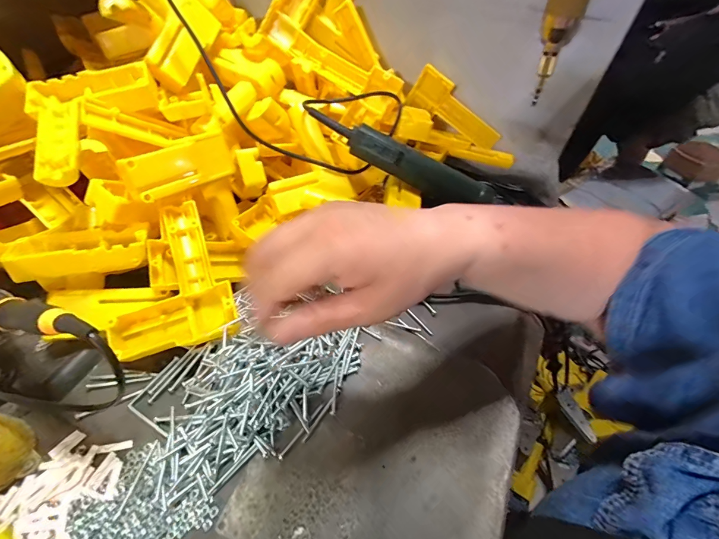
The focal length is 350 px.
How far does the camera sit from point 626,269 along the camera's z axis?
250mm

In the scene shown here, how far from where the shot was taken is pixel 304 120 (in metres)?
0.456

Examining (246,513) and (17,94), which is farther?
(17,94)

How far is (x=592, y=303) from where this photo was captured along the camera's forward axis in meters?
0.266

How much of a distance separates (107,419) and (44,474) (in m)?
0.052

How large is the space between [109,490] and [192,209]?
0.255 metres

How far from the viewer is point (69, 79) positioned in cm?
36.2

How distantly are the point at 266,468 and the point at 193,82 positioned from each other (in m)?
0.417

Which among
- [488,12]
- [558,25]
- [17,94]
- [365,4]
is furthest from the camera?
[365,4]

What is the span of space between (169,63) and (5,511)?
433mm

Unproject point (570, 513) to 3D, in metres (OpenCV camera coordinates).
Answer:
(0.132, 0.153, 0.216)

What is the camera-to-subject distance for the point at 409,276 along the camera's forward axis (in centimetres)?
18.1

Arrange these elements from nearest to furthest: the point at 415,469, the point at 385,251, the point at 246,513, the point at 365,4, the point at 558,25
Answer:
the point at 385,251 → the point at 246,513 → the point at 415,469 → the point at 558,25 → the point at 365,4

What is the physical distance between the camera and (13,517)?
0.258 m

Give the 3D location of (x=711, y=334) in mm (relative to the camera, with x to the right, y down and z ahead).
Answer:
(199, 37, 195)

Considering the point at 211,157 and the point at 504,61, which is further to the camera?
the point at 504,61

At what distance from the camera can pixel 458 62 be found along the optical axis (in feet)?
1.595

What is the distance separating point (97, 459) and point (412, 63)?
604 millimetres

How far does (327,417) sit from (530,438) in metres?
0.857

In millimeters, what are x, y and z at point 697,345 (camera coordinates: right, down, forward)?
(194, 44, 198)

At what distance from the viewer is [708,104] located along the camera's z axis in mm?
1049

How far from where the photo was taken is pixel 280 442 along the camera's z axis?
0.986 ft

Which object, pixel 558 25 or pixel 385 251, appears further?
pixel 558 25
